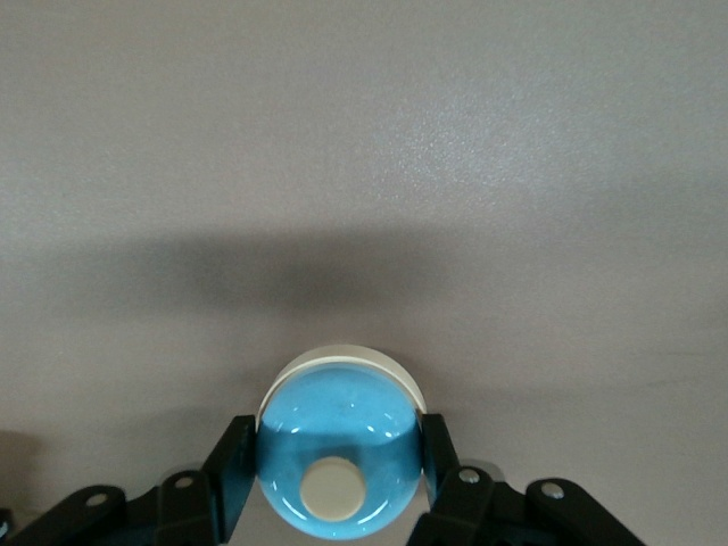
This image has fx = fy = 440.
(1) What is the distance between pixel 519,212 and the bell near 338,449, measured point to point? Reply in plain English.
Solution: Going straight from pixel 519,212 to the bell near 338,449 covers 3.9 in.
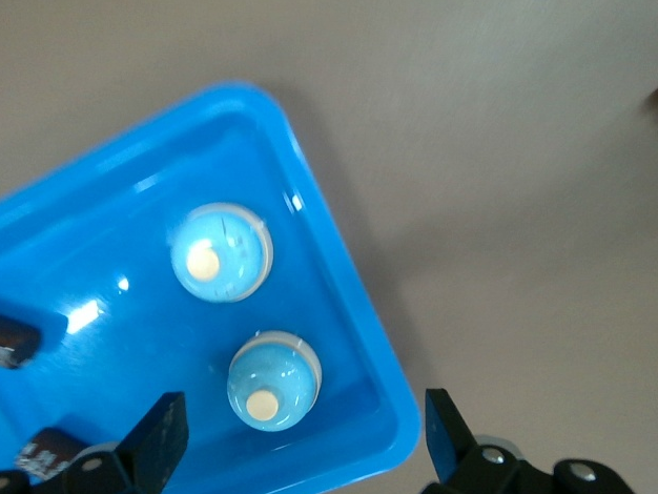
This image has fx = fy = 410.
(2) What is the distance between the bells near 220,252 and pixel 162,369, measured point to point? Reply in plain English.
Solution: Going straight from the bells near 220,252 to pixel 162,369 covers 4.8 in.
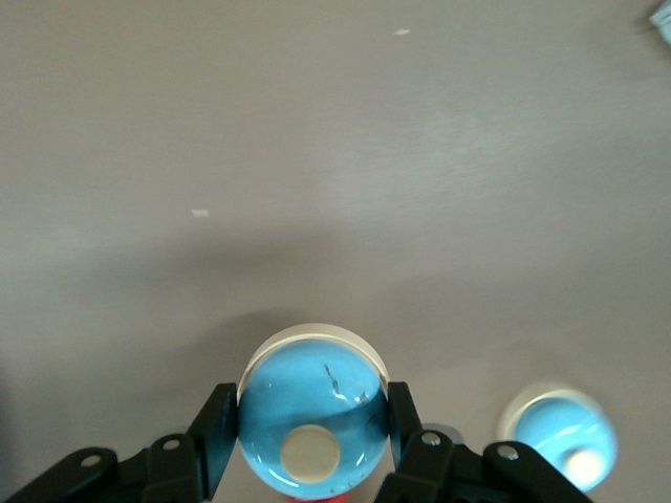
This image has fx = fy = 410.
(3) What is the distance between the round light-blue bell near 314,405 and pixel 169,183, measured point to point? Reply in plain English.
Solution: Going straight from the round light-blue bell near 314,405 to pixel 169,183 covers 7.2 in.
